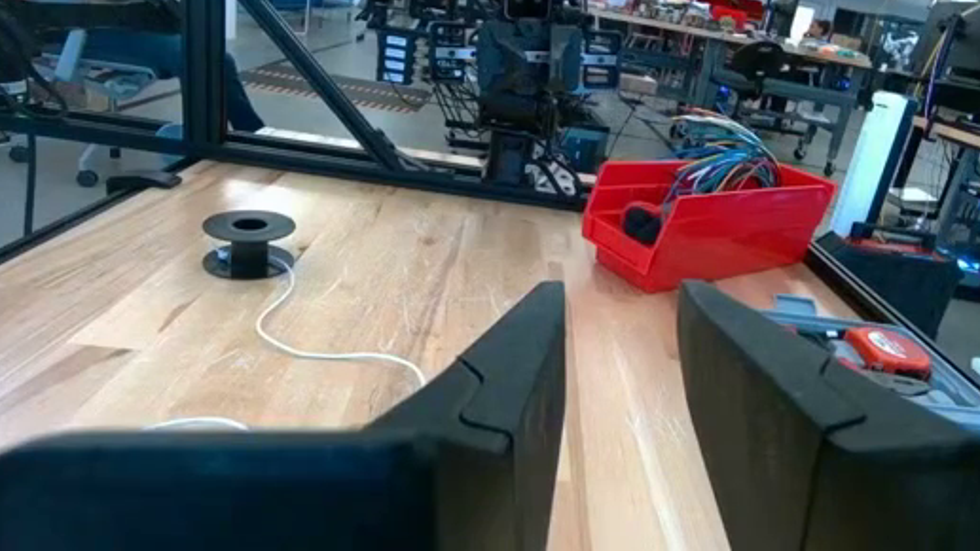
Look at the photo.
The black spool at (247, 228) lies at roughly 0.477m from the camera.
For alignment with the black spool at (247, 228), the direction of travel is left.
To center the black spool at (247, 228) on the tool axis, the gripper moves 0.255m to the left and 0.126m down.
